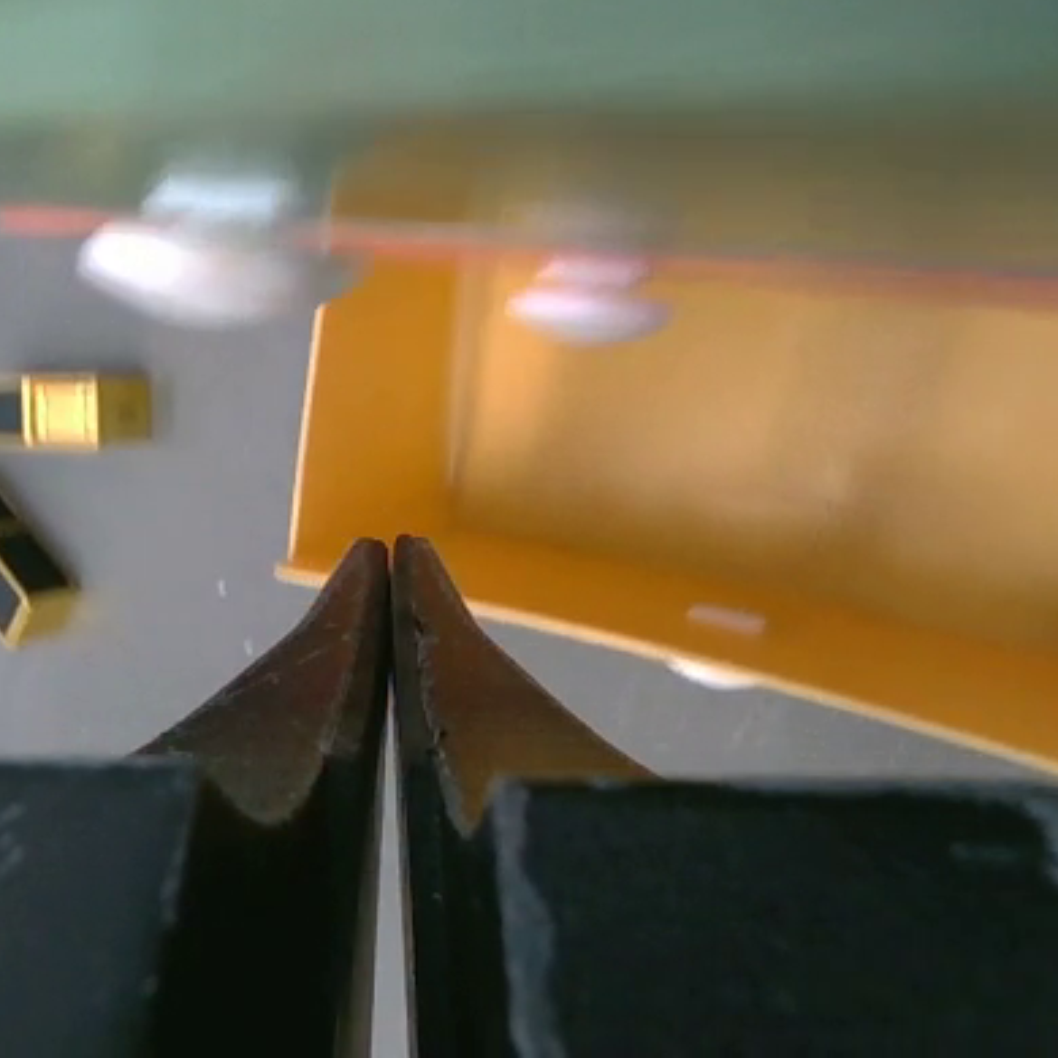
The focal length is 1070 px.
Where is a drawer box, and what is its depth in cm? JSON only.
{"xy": [969, 522], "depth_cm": 22.1}
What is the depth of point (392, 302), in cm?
26.2
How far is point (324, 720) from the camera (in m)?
0.084
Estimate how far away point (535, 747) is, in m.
0.080
